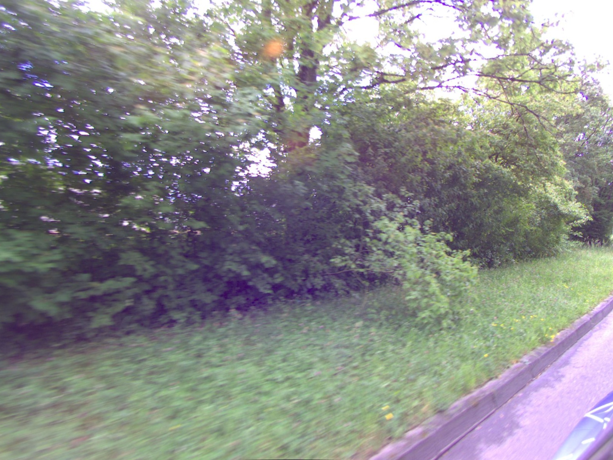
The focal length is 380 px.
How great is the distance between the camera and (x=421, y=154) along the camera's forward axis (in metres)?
7.91

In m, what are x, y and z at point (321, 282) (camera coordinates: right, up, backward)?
(0.26, -0.89, -6.73)

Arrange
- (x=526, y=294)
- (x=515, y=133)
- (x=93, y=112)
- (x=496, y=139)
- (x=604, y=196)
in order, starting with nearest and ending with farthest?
(x=93, y=112) → (x=526, y=294) → (x=496, y=139) → (x=515, y=133) → (x=604, y=196)

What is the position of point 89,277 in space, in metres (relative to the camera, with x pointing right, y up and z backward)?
(-2.69, -0.57, -4.63)

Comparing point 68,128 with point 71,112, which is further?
point 68,128

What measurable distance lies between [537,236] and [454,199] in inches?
360

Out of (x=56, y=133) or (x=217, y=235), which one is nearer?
(x=56, y=133)

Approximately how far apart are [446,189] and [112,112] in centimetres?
701

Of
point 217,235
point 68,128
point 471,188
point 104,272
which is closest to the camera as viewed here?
point 68,128

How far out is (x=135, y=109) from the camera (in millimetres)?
2889

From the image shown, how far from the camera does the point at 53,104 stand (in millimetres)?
3806

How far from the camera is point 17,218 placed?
139 inches

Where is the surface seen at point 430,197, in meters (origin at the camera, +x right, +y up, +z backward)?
(2.65, 0.67, -8.23)

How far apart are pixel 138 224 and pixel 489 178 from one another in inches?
384

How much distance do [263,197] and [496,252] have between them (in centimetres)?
899

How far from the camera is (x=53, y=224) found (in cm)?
377

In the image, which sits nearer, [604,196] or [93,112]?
[93,112]

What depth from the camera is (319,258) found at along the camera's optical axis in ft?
21.1

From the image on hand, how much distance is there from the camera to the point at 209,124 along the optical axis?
141 inches

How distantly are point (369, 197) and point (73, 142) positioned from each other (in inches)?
164

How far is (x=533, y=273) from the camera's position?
9.35 metres

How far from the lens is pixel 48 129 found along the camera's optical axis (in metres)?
3.43

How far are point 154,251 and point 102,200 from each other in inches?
44.3
